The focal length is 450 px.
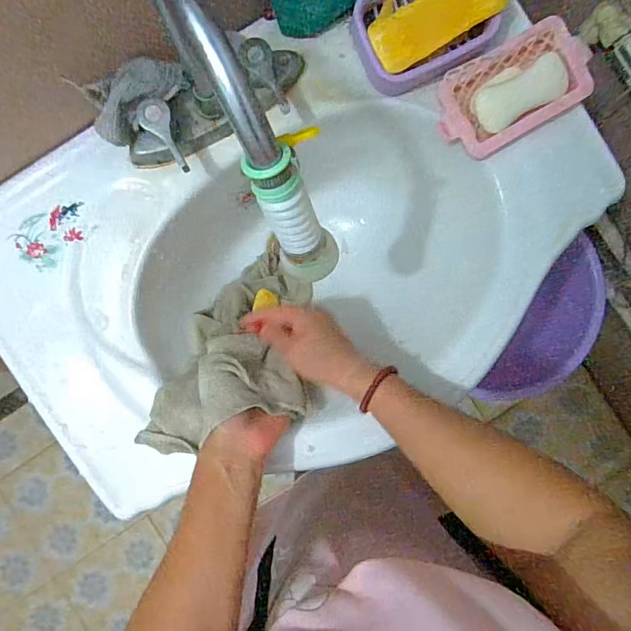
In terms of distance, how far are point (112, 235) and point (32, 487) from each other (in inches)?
42.55

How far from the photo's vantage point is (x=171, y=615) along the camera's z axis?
311 mm

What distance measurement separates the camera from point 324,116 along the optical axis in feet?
1.44

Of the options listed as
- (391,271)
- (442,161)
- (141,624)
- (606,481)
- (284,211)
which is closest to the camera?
(284,211)

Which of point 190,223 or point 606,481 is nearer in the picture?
point 190,223

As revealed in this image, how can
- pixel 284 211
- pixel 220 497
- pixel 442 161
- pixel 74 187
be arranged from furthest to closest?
pixel 442 161, pixel 74 187, pixel 220 497, pixel 284 211

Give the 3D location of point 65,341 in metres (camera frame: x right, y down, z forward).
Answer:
(-0.242, 0.025, 0.434)

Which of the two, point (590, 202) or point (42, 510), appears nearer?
point (590, 202)

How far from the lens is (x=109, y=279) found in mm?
436

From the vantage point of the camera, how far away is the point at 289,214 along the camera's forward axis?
0.844ft

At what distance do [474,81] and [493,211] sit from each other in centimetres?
12.3

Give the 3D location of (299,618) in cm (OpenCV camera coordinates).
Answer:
(-1.1, 20.9, 31.0)

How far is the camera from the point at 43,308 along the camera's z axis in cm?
43.1

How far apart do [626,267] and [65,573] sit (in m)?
1.47

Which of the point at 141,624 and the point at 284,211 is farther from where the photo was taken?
the point at 141,624

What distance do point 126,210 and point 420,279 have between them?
32.9cm

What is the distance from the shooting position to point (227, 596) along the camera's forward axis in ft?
1.09

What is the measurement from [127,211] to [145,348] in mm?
135

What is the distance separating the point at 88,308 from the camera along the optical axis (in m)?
0.44

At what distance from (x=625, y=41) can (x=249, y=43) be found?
1.507 ft

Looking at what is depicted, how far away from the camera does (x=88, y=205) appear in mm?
431

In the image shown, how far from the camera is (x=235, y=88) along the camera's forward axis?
8.20 inches

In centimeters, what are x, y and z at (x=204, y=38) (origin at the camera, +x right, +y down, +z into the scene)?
(-4.9, -12.3, 20.0)
